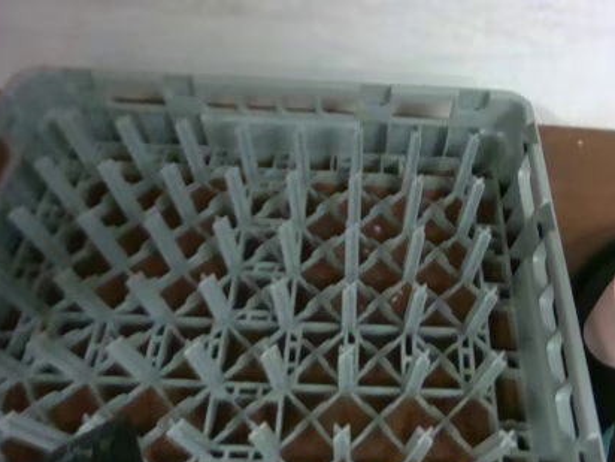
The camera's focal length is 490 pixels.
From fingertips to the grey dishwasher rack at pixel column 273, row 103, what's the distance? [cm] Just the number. 44.8
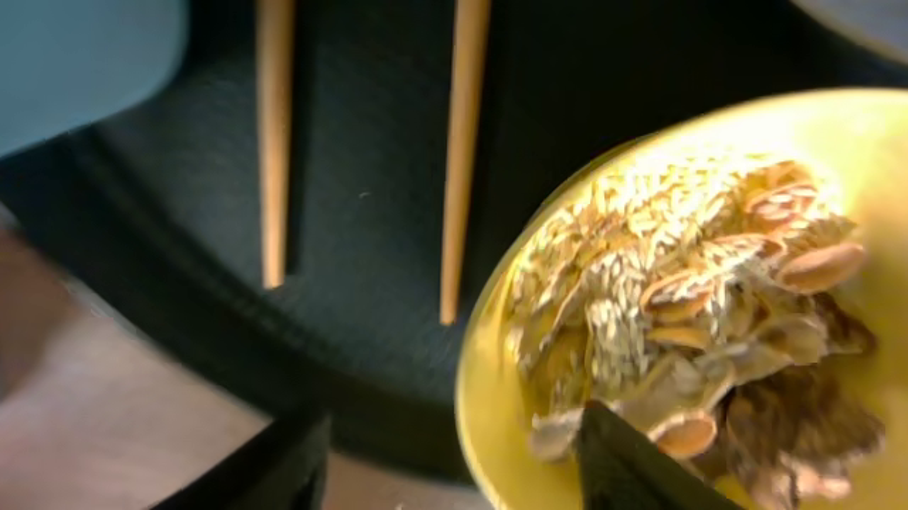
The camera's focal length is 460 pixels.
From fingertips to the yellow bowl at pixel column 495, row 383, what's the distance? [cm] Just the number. 2.2
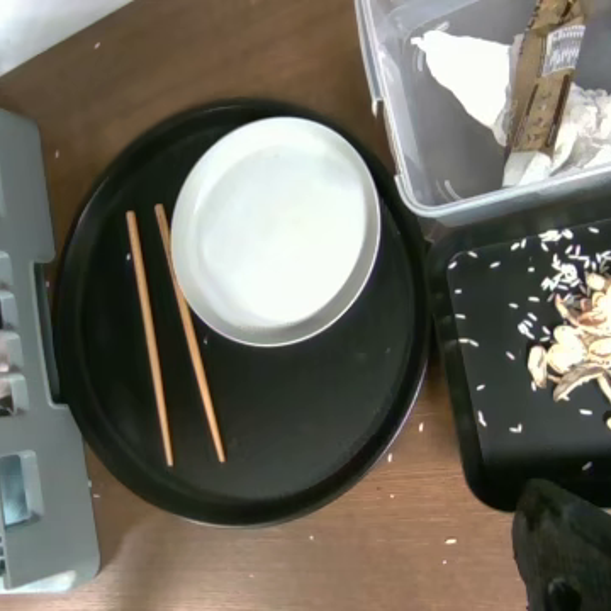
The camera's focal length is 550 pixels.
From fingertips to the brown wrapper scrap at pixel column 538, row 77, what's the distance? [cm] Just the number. 36.6
